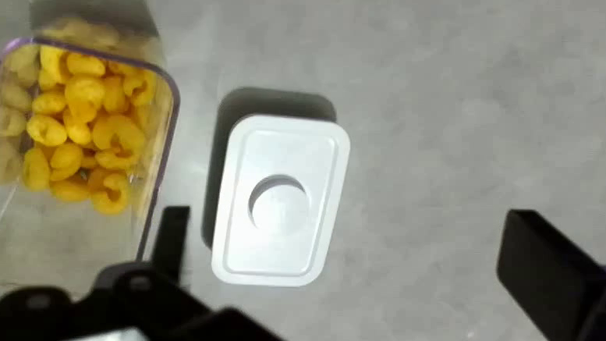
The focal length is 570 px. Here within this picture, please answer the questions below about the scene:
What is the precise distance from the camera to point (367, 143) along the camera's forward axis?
20.77 inches

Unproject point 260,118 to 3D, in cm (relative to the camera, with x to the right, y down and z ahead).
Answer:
(-3.5, -4.2, 46.2)

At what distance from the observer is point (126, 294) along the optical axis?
4.26 inches

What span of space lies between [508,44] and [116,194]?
0.36m

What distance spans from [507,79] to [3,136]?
0.42 metres

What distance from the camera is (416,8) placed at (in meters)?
0.49

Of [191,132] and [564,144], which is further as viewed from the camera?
[564,144]

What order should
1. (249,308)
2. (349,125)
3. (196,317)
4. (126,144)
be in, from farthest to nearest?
(249,308) > (349,125) > (126,144) > (196,317)

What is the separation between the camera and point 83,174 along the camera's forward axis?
45.0 centimetres

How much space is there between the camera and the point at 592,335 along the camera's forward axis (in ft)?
0.33

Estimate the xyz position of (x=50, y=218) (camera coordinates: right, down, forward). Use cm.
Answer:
(-22.2, 4.2, 48.4)

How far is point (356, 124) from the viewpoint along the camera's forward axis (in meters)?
0.52

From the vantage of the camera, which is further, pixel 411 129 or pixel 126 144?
pixel 411 129

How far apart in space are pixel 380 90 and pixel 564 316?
0.39 metres

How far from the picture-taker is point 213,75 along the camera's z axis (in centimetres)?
46.8

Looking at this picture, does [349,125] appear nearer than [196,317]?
No

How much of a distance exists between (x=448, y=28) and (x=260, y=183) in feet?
0.68

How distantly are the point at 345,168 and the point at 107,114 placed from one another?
20.6 cm

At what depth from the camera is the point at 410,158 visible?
0.54m

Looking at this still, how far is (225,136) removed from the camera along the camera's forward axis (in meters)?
0.49

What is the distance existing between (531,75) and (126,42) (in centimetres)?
35.9

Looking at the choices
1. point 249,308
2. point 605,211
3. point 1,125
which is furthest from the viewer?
point 605,211

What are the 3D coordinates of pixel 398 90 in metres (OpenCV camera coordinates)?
(0.082, -0.071, 0.513)
